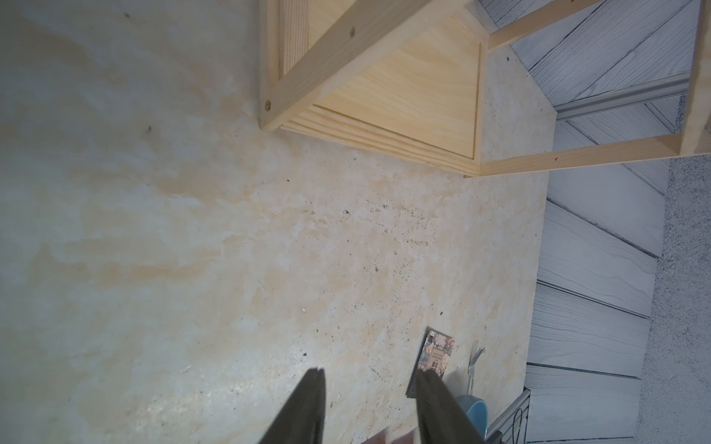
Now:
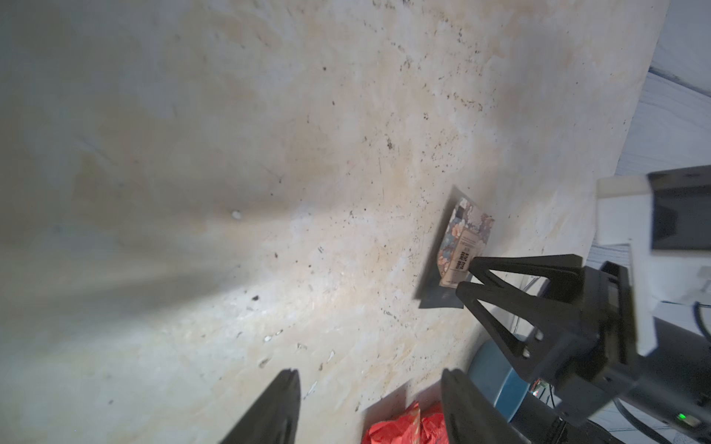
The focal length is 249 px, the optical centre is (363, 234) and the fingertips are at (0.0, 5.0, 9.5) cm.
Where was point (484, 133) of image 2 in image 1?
[431, 256]
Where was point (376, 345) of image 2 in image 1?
[365, 393]
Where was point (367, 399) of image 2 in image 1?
[357, 437]
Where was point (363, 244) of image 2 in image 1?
[360, 324]
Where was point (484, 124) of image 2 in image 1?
[429, 251]
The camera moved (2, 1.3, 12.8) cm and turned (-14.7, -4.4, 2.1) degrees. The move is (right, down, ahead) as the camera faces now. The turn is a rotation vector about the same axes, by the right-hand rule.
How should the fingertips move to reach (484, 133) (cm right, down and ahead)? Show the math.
Match in image 1: (431, 256)
Lens distortion: small, but non-square pixels can throw off triangulation
Depth ≈ 19.7 cm
Right of the camera ≈ 9.6 cm
Down from the camera ≈ -7.5 cm
From the fingertips = (right, down, depth) - fingertips = (9.6, -7.5, 19.7) - (0.0, 5.0, 9.5) = (9.6, -12.5, 10.2) cm
If I closed now, would that point be between the fingertips? no
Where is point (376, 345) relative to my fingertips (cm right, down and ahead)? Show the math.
Match in image 1: (365, 393)
Lens distortion: small, but non-square pixels can throw off triangulation
Depth ≈ 18.6 cm
Right of the camera ≈ 0.9 cm
Down from the camera ≈ 7.7 cm
From the fingertips = (right, down, depth) - fingertips = (0.9, 7.7, 18.6) - (0.0, 5.0, 9.5) = (0.9, 2.7, 9.1) cm
If I closed now, would that point be between the fingertips? no
